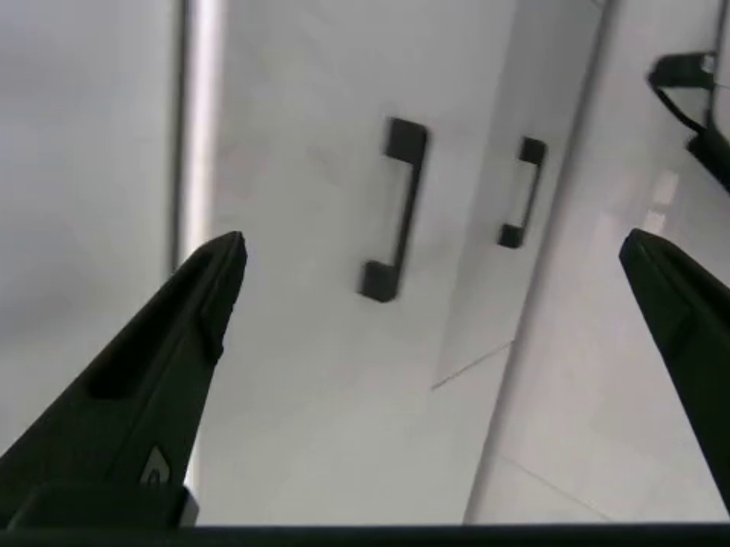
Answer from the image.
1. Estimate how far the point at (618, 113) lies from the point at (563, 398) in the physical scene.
Taking depth into account, the point at (563, 398) and the point at (618, 113) are 36 centimeters apart.
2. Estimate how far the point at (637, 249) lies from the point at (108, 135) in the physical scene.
Taking depth into account, the point at (108, 135) and the point at (637, 249) are 19 centimeters apart.
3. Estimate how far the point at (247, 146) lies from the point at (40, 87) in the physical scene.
Taking depth into account, the point at (40, 87) and the point at (247, 146) are 8 centimeters apart.
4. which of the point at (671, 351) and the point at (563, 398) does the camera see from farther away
In terms of distance to the camera, between the point at (671, 351) and the point at (563, 398) the larger belongs to the point at (563, 398).
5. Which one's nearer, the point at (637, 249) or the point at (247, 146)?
Measured from the camera, the closer of the point at (637, 249) and the point at (247, 146) is the point at (637, 249).
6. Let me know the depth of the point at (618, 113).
From the lens, the point at (618, 113) is about 55 centimeters away.
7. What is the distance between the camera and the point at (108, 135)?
The distance between the lens and the point at (108, 135) is 20 centimeters.
